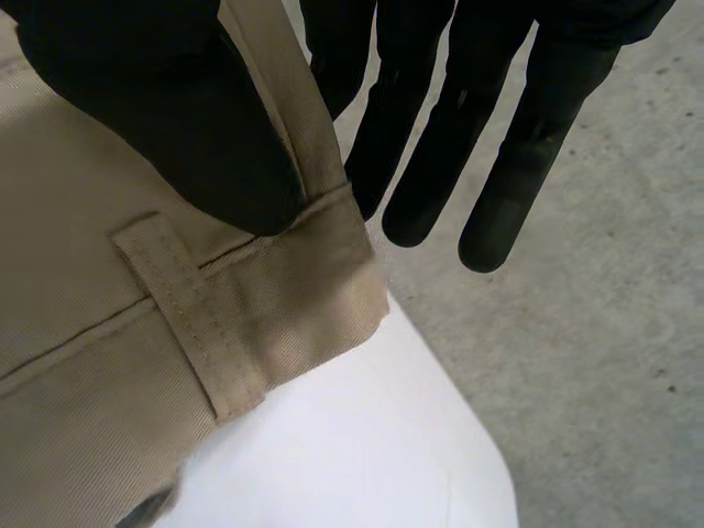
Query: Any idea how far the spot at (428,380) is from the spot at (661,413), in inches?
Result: I get 10.8 in.
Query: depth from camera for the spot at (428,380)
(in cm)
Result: The spot at (428,380) sits about 48.3 cm away.
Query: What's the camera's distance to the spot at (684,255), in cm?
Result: About 45.7 cm from the camera.
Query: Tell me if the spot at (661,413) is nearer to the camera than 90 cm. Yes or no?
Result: yes
